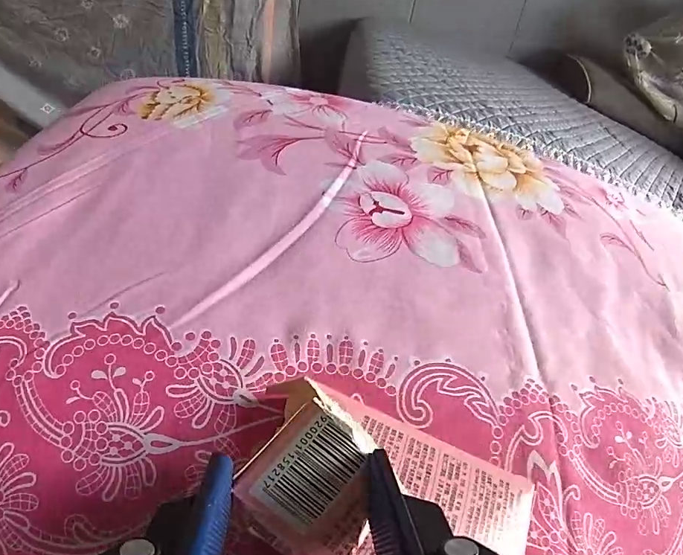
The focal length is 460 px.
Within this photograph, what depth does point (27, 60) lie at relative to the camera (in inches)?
38.18

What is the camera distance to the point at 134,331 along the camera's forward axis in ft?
0.576

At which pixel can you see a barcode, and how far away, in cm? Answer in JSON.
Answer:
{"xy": [309, 473], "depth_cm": 11.5}

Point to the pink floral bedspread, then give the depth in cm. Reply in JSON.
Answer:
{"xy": [375, 279], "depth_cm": 22.6}

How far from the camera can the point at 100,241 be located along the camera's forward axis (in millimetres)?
212

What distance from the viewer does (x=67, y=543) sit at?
110mm

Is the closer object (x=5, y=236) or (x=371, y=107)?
(x=5, y=236)

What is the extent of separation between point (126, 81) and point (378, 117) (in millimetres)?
244

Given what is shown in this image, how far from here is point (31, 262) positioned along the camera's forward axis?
0.192 metres

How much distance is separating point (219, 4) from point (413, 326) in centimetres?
110.1

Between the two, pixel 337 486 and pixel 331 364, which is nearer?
pixel 337 486

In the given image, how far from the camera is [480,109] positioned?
2.738ft

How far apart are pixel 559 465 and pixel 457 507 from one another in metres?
0.071

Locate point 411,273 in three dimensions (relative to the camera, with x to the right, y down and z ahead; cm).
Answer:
(3.6, -0.3, 23.5)

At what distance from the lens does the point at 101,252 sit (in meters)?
0.206

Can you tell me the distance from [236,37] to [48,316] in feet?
3.577

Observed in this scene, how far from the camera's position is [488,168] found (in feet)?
1.136

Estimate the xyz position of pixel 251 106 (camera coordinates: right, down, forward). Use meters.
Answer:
(-0.070, -0.142, 0.351)

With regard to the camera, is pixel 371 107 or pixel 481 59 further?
pixel 481 59
